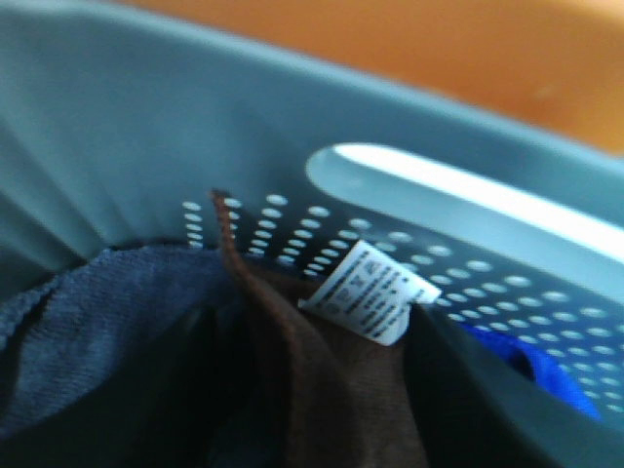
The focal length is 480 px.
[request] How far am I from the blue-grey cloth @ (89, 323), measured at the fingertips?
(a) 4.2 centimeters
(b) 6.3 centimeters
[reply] (b) 6.3 centimeters
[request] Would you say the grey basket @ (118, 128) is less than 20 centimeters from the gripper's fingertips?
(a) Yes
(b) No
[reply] (a) Yes
